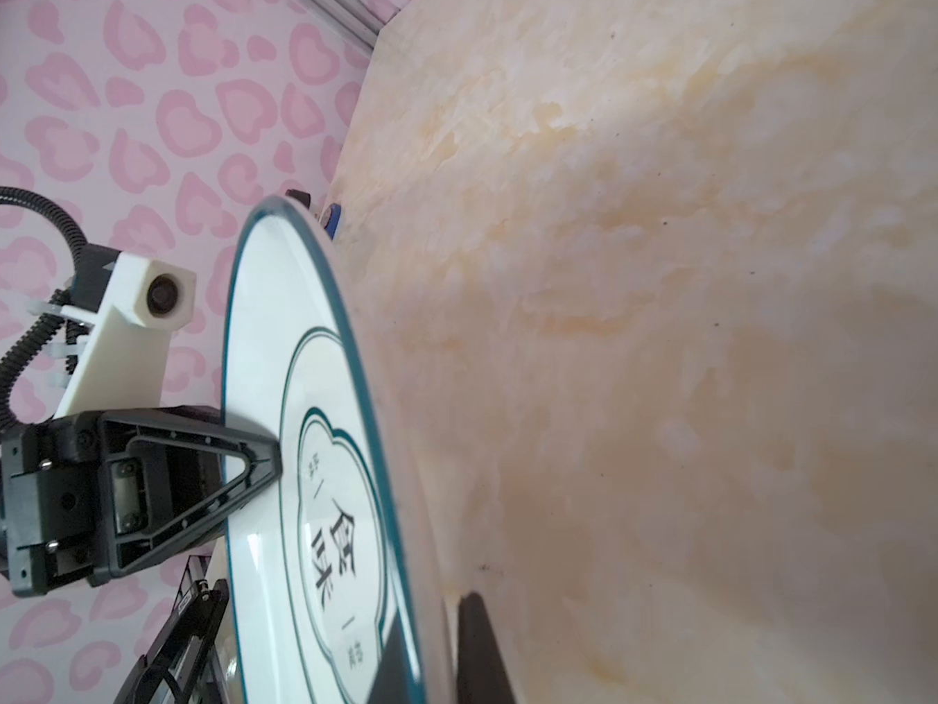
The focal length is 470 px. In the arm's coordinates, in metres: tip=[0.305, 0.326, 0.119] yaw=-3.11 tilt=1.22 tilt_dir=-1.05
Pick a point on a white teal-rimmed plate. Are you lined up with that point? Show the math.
White teal-rimmed plate: at (331, 545)
Where the gripper would land if it went straight down: (692, 626)
Gap right in the picture ≈ -0.074 m
Gap up in the picture ≈ 0.024 m
Picture right, in the arm's axes = (cos(yaw), sin(yaw)) = (cos(-3.11), sin(-3.11)) = (-1.000, -0.032)
Picture up, in the arm's axes = (-sin(yaw), cos(yaw)) = (0.032, -1.000)
Move = gap right × picture right + gap up × picture up = -0.074 × (-1.000, -0.032) + 0.024 × (0.032, -1.000) = (0.075, -0.022) m
Goal = tip + move = (0.305, 0.326) + (0.075, -0.022) = (0.380, 0.304) m
Length of the move = √(0.075² + (-0.022)²) = 0.078 m
Lined up (within 0.02 m)? 0.078 ≥ 0.02, so no
